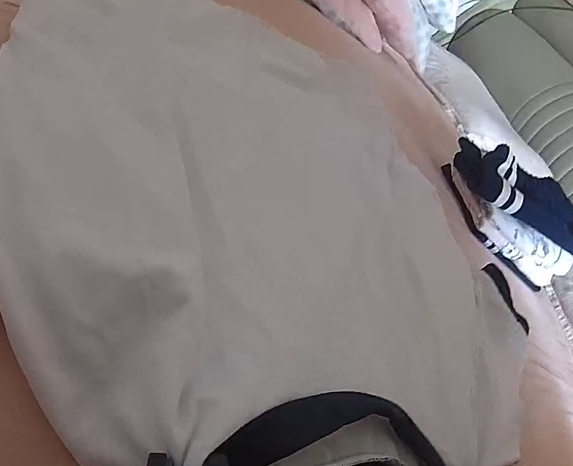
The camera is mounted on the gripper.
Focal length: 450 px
> Is the surface at <541, 216> more remote from the camera than the surface at <446, 370>? (Y/N)
Y
> Is the surface at <361, 56> more remote from the camera than the surface at <331, 443>? (Y/N)
Y
> Is the surface at <293, 84> more remote from the camera than the surface at <390, 392>? (Y/N)
Y
> How far is the surface at <541, 389> from me, looking through this camera? Use inches. Just the number.
15.4
> For the log: distance between the surface at <390, 392> and the surface at <541, 216>? Use inches. Just the number.
15.9
